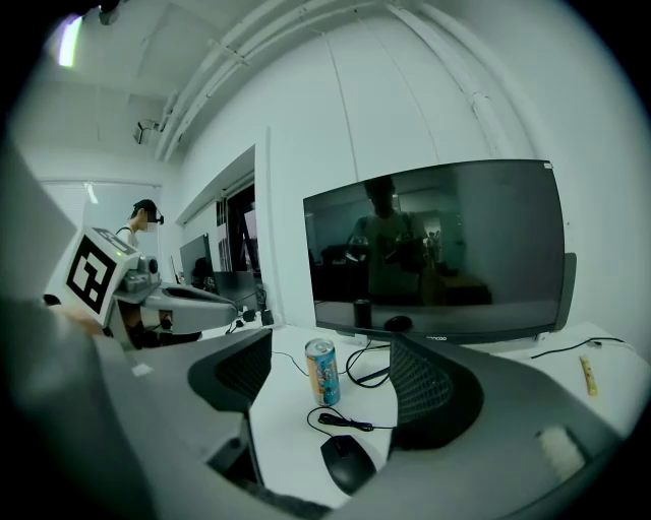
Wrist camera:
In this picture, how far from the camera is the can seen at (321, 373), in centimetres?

23.0 cm.

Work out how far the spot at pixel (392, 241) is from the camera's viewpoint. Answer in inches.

11.7 in.

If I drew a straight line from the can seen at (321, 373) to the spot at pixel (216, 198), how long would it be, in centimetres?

174.8 cm.

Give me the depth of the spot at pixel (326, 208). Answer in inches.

14.3 in.

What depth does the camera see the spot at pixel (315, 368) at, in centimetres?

23.1 cm.

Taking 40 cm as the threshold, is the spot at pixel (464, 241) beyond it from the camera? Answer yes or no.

No.

